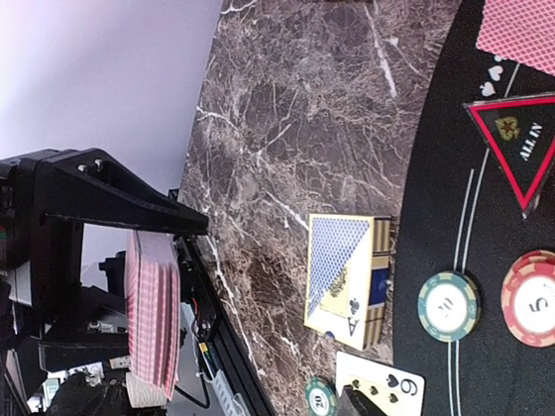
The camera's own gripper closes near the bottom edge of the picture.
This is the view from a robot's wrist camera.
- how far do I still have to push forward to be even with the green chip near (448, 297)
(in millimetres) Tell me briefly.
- About 69 mm.
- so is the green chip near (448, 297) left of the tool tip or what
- no
